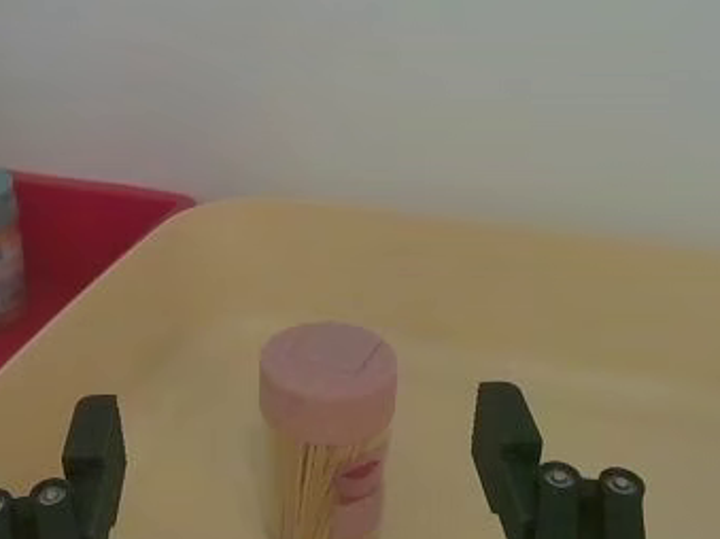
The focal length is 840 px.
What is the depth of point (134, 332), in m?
0.394
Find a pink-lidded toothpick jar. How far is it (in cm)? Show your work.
Pixel: (323, 440)
Endpoints: (268, 444), (387, 444)
Size in pixels = 387 − 268 = 119 px
True size ≈ 4.3 cm
Distance = focal length × true size ÷ size in pixels = 840 × 4.3 ÷ 119 = 30.4 cm
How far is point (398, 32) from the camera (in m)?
0.408
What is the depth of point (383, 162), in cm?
43.8
